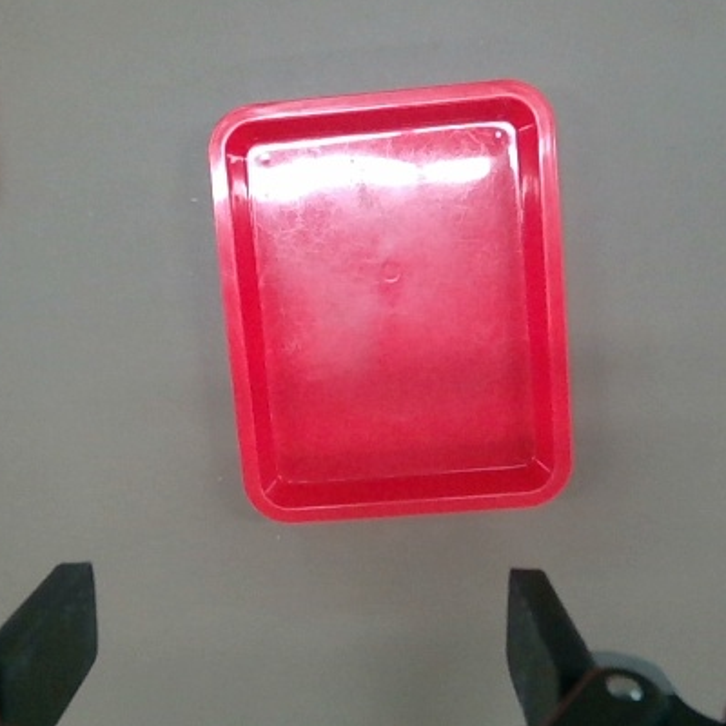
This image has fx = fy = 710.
I'm about to grab the plain red tray. How wide is it, in cm?
26.5 centimeters.
